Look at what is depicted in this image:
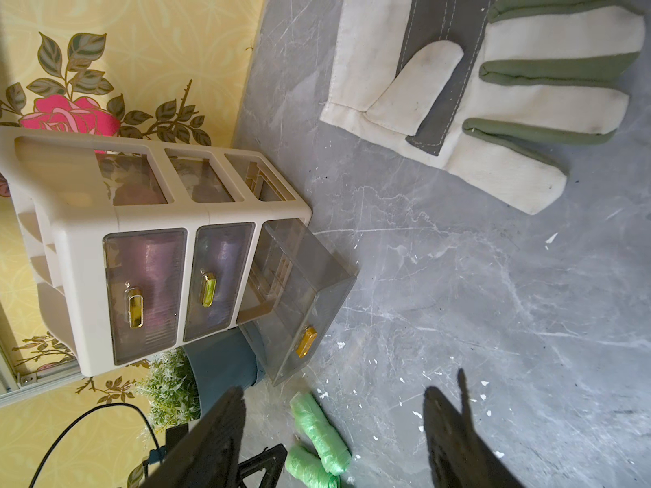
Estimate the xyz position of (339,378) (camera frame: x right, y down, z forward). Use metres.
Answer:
(0.019, 0.177, 0.388)

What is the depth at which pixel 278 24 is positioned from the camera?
1.289ft

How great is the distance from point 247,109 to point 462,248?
41.4cm

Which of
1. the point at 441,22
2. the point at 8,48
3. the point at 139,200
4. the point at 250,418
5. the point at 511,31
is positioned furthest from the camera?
the point at 250,418

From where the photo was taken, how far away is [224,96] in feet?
1.64

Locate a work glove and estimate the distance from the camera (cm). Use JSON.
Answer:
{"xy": [477, 106], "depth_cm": 21.4}

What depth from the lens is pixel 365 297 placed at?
1.089 ft

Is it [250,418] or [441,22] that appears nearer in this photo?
[441,22]

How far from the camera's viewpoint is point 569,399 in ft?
0.66

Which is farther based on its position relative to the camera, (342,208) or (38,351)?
(38,351)

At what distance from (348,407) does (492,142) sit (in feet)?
1.13

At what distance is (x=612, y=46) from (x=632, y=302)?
0.478 ft

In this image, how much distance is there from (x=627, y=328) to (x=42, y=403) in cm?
110.9

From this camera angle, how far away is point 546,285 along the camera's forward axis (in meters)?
0.20

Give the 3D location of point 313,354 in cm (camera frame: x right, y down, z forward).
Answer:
(-1.7, 15.8, 42.2)

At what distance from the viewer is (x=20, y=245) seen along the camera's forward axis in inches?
19.22

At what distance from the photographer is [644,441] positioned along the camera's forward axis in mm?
175

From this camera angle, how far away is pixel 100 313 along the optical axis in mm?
280
